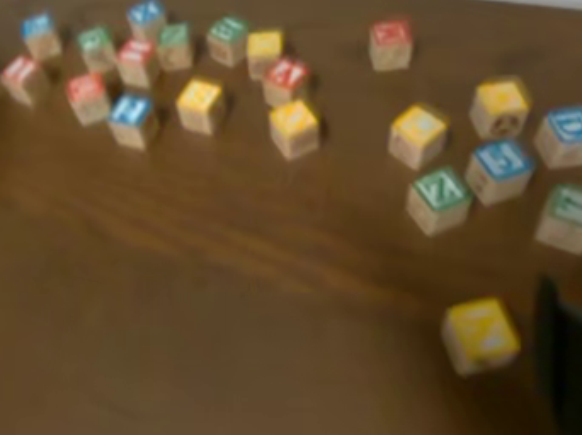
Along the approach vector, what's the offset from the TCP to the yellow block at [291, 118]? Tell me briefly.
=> It's 34.2 cm.
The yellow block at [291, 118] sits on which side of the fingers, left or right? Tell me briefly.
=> Right for the yellow block at [291, 118].
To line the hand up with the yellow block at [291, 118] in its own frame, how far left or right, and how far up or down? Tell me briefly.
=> Move the gripper 3.6 cm right and 8.0 cm down.
